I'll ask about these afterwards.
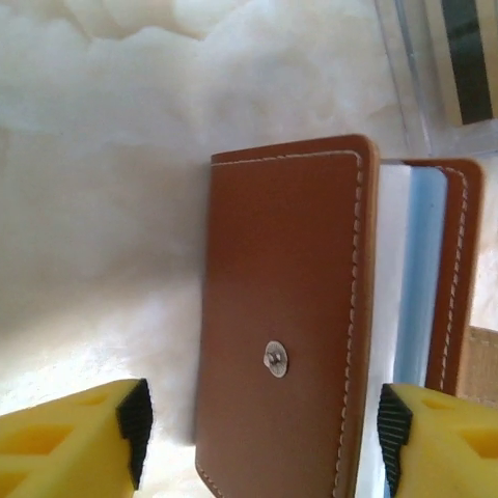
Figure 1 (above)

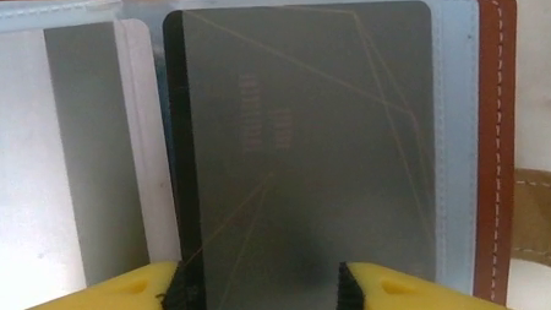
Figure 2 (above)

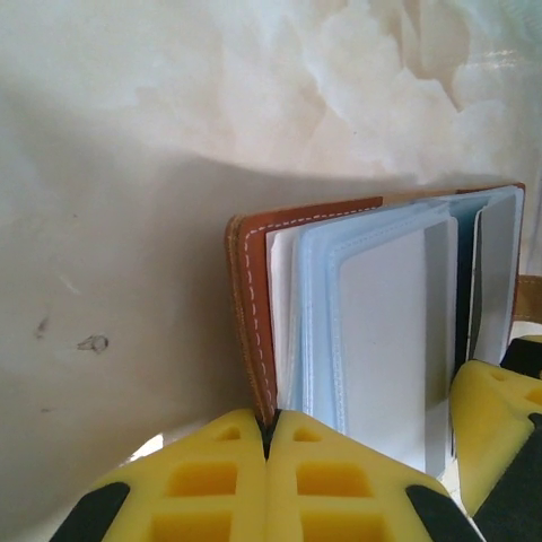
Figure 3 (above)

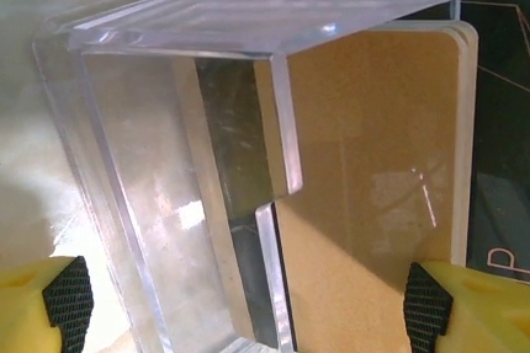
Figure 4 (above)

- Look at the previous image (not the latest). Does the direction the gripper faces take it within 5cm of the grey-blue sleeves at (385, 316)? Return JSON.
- {"result": true}
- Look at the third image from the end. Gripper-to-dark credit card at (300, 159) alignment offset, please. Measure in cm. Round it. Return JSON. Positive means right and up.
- {"right_cm": 1, "up_cm": 2}
